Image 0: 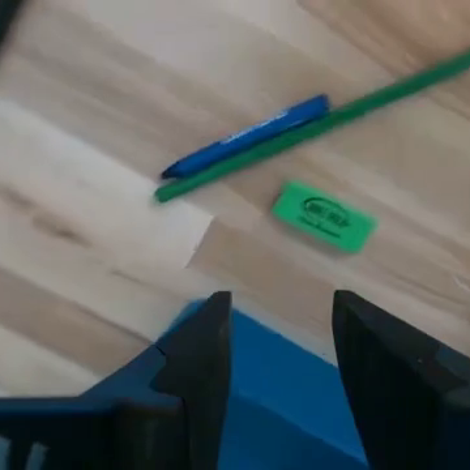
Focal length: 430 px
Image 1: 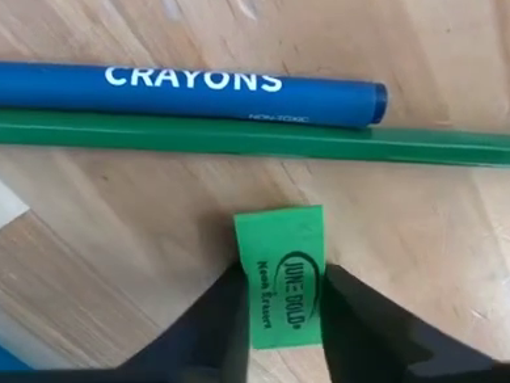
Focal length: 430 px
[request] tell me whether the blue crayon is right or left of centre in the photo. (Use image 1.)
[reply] left
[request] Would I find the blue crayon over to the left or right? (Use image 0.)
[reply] right
